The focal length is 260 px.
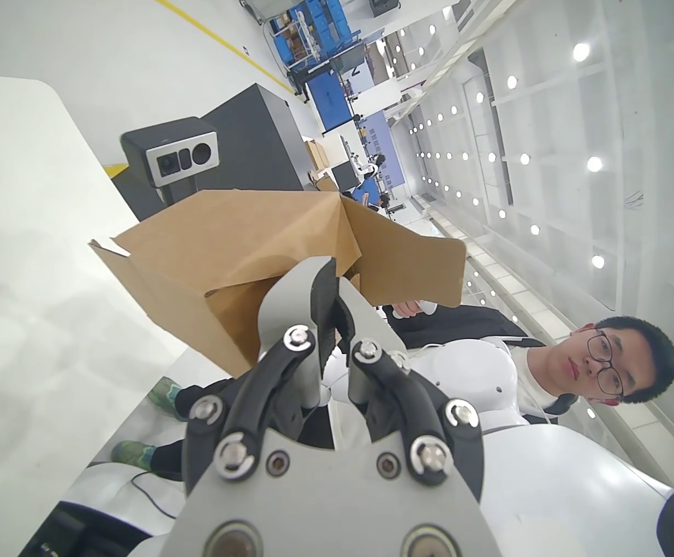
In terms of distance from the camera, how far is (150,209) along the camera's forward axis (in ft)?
3.763

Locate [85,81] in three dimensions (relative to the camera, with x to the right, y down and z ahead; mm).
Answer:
(-1318, -1035, 1221)

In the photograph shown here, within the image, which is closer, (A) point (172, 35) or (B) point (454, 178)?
(A) point (172, 35)

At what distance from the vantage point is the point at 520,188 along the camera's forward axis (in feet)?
21.718

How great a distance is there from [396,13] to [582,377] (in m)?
7.847

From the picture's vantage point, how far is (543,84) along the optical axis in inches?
199.92

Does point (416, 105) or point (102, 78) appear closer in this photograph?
point (102, 78)

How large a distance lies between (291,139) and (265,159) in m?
0.197

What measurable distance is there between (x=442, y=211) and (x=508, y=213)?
1.842 meters

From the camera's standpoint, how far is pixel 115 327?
449mm

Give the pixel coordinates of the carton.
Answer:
[239,236]

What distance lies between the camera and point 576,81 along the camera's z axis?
450.6cm

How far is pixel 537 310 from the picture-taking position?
21.879 ft

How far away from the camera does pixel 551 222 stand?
6205 millimetres

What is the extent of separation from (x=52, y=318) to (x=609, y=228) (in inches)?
304.34

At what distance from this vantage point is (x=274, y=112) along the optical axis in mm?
1004

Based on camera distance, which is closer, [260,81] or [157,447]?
[157,447]

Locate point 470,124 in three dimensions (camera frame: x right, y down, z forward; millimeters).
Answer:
(3730, -4279, 7171)
